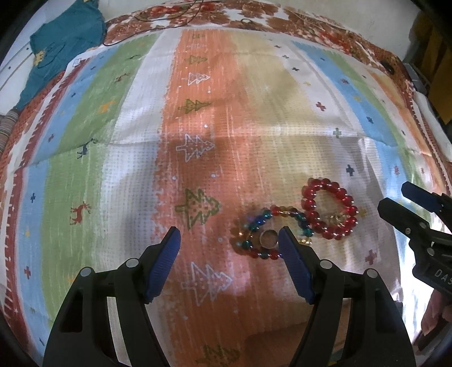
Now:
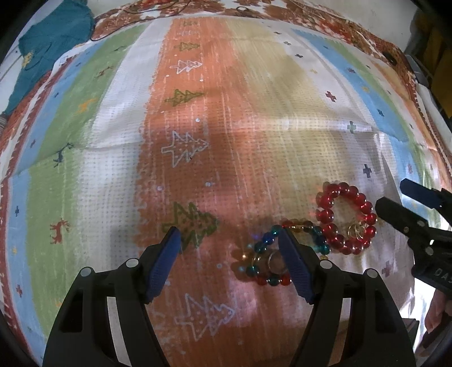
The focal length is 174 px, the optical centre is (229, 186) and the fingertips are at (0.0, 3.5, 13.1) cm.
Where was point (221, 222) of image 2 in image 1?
[222, 206]
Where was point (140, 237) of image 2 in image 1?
[157, 215]
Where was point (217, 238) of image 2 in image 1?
[219, 218]
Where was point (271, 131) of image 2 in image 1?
[266, 136]
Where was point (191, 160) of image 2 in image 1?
[200, 157]
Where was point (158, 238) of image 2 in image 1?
[172, 217]
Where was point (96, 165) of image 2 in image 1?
[119, 157]
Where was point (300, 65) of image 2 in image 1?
[295, 78]
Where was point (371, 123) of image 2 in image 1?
[359, 129]
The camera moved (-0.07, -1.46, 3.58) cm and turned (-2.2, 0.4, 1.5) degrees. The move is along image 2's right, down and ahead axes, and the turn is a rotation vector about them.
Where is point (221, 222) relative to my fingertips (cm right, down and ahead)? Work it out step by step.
In image 1: (222, 206)
Lens distortion: small
With the camera's turn undone = (222, 206) rotated by (2.2, -0.4, -1.5) degrees = (221, 199)
Shift in y = 199 - 222 = -23 px
Pixels from centre = 199 - 186 = 13 px
Depth = (focal length · move down - pixels from centre · move ahead) / shift = (174 · (-1.46) - 13 · 3.58) / (-23) = (-254.04 - 46.54) / (-23) = -300.58 / (-23) = 13.1 cm
Right of the camera = (x - centre x) · depth / focal length = (221 - 229) · 13.1 / 174 = -0.6 cm
Down from the camera = (y - centre y) · depth / focal length = (222 - 186) · 13.1 / 174 = 2.7 cm
From the fingertips = (right, down, depth) - fingertips = (-0.6, 2.7, 13.1) - (0.0, 3.5, 13.1) = (-0.6, -0.8, 0.0) cm
Is that point where the fingertips would close? yes
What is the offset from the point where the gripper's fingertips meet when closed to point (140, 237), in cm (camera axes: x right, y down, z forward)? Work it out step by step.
In image 1: (157, 215)
Lens distortion: too large to triangulate
Depth ≈ 11.3 cm
Right of the camera ≈ -6.5 cm
Down from the camera ≈ 3.8 cm
From the fingertips = (right, down, depth) - fingertips = (-6.5, 3.8, 11.3) - (0.0, 3.5, 13.1) = (-6.5, 0.3, -1.8) cm
Is that point where the fingertips would close? no
